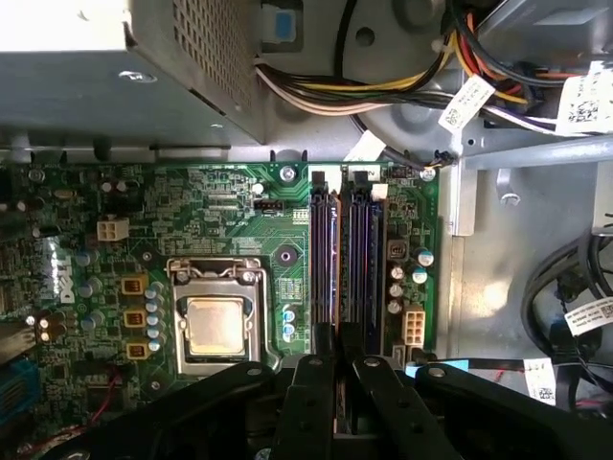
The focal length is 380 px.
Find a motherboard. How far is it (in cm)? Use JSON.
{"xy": [149, 277], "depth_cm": 20.5}
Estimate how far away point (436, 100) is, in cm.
18.6
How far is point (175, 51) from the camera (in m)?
0.071
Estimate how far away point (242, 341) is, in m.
0.205
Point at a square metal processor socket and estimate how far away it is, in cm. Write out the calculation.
Position in the image: (215, 323)
Edges: (215, 297), (215, 355)
Size in pixels = 355 - 297 = 58 px
Actual size ≈ 3.3 cm
Depth = focal length × actual size / size in pixels = 380 × 3.3 / 58 = 21.6 cm
